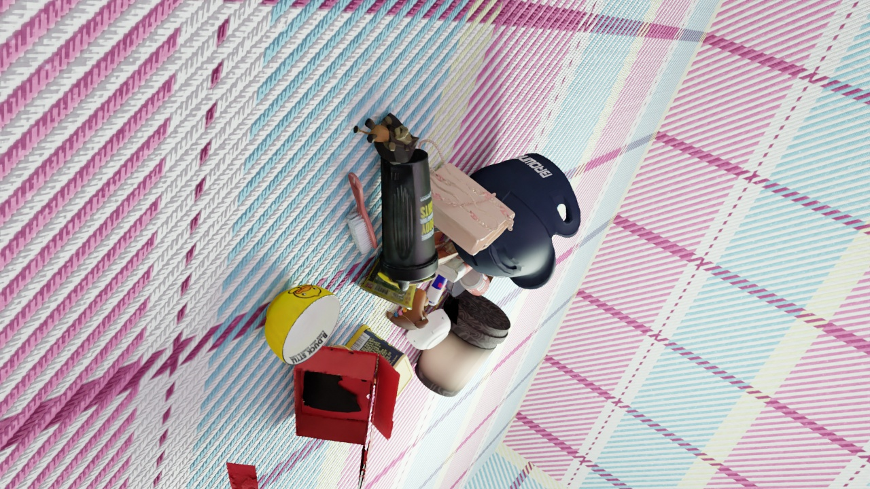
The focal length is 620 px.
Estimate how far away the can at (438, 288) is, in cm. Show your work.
Endpoints: (443, 276), (429, 304)
Actual size ~ 6.8 cm
Size in the image = sqrt((443 - 429)**2 + (304 - 276)**2) = 31 px
Distance = focal length * actual size / size in the image = 620 * 6.8 / 31 = 136.0 cm
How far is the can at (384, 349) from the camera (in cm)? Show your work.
Endpoints: (355, 332), (409, 382)
Actual size ~ 14.3 cm
Size in the image = sqrt((409 - 355)**2 + (382 - 332)**2) = 74 px
Distance = focal length * actual size / size in the image = 620 * 14.3 / 74 = 119.8 cm
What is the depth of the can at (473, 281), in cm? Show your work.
Endpoints: (462, 276), (488, 289)
Actual size ~ 6.3 cm
Size in the image = sqrt((488 - 462)**2 + (289 - 276)**2) = 29 px
Distance = focal length * actual size / size in the image = 620 * 6.3 / 29 = 134.7 cm
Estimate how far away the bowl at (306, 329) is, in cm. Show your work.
Endpoints: (302, 284), (302, 362)
Actual size ~ 11.1 cm
Size in the image = 362 - 284 = 78 px
Distance = focal length * actual size / size in the image = 620 * 11.1 / 78 = 88.2 cm
